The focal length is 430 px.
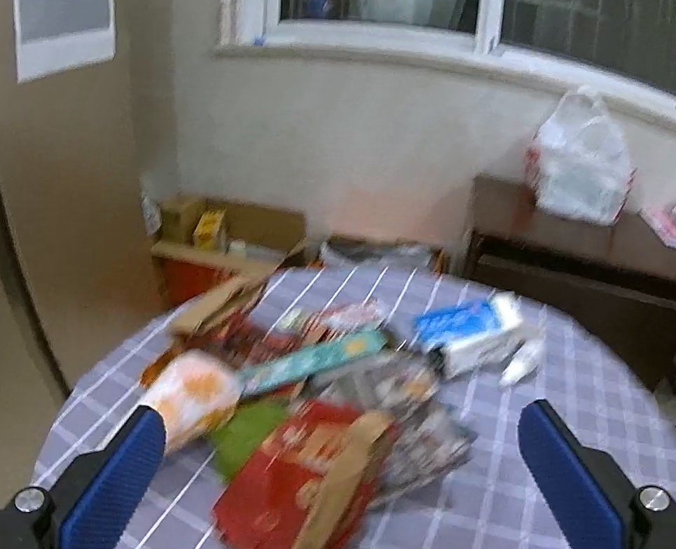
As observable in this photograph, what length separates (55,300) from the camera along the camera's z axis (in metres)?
0.828

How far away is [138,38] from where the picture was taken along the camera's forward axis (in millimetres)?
1243

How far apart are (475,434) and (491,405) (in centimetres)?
4.7

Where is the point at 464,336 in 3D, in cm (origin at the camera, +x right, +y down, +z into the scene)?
(12.8, 6.2, 42.1)

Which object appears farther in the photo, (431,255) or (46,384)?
(431,255)

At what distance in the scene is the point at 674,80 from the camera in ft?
2.984

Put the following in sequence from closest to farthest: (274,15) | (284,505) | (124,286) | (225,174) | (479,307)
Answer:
(284,505) → (479,307) → (124,286) → (274,15) → (225,174)

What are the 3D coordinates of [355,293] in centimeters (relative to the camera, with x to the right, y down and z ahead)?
(2.0, 2.1, 49.7)

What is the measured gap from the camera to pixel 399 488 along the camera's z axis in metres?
0.265

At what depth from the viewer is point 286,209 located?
1425 mm

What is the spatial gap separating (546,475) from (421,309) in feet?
1.284

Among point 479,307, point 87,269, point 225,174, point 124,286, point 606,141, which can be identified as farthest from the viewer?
point 225,174

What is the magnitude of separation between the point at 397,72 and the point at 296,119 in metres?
0.341

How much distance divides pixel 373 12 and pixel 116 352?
1.233m

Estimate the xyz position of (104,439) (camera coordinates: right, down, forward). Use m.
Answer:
(-0.190, 0.132, 0.295)

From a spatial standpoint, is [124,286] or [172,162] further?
[172,162]

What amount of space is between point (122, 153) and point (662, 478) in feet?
3.902

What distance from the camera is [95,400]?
1.074ft

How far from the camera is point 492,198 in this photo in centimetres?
98.8

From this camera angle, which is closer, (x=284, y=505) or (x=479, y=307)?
(x=284, y=505)

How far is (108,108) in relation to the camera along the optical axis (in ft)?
2.847

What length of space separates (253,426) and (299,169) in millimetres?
1141

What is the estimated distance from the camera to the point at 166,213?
1320 mm
